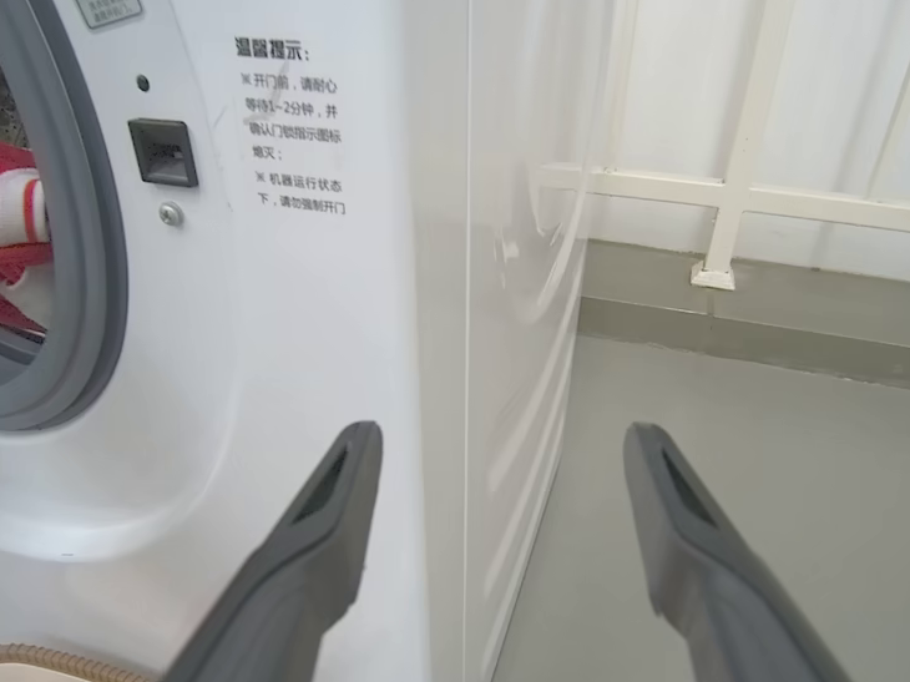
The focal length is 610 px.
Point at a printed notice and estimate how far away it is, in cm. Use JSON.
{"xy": [292, 127], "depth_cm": 16.7}
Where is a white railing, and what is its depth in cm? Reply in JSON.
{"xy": [729, 193], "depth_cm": 87.9}
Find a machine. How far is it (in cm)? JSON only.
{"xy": [292, 71], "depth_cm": 15.9}
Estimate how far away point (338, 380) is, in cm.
20.9
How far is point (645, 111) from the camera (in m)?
0.922
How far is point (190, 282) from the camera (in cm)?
23.1
